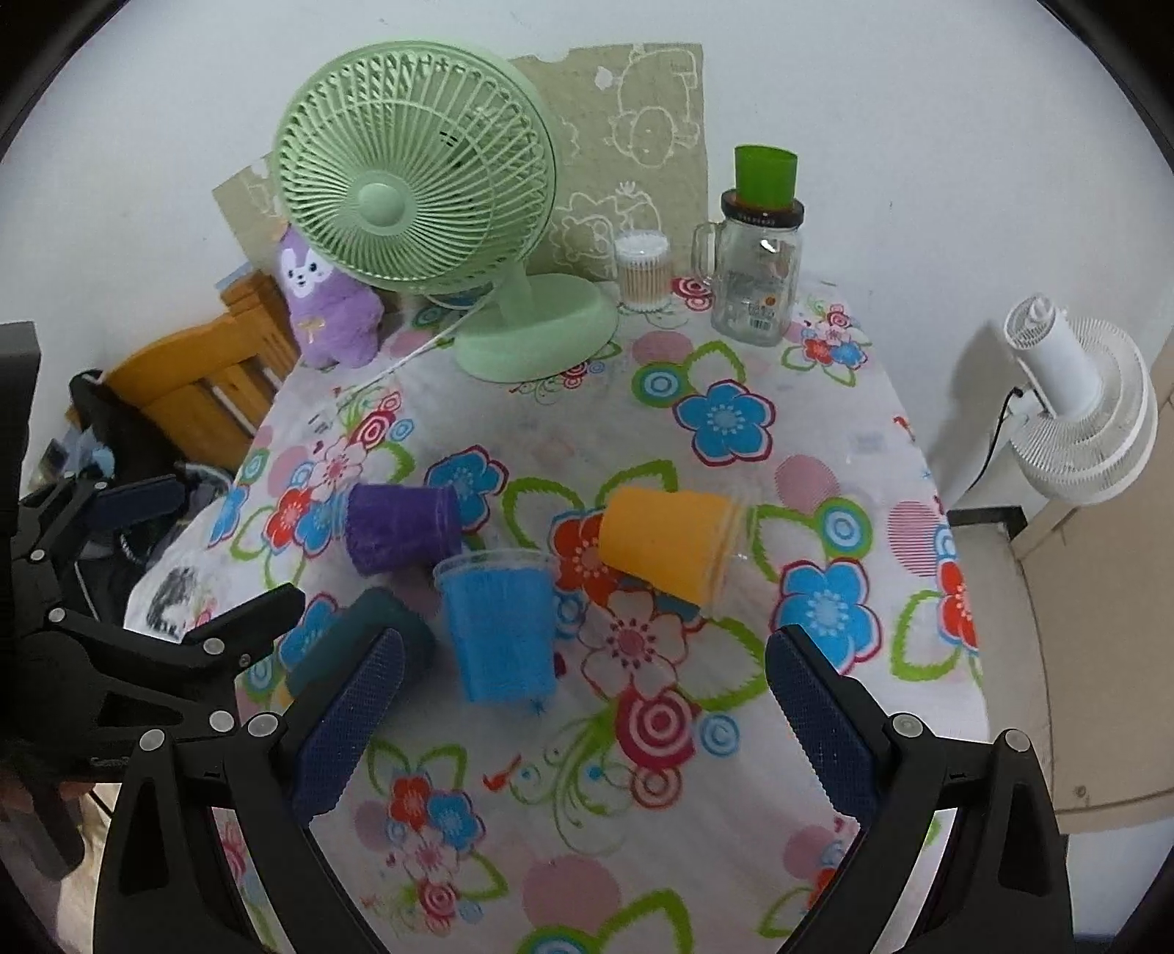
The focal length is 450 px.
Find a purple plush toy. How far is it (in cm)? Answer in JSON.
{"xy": [336, 312], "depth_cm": 42.1}
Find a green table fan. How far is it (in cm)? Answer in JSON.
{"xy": [413, 153], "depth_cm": 19.2}
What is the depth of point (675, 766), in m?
0.23
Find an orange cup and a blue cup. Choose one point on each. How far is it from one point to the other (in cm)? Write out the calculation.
Orange cup: pixel (679, 541), depth ≈ 23.7 cm
Blue cup: pixel (499, 594), depth ≈ 23.3 cm
Difference across the image ≈ 10.0 cm
Depth difference = 23.7 - 23.3 = 0.4 cm
Distance = √(difference across the image² + depth difference²) = √(10.0² + 0.4²) = 10.0 cm
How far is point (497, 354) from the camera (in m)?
0.41
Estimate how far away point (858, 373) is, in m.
0.36
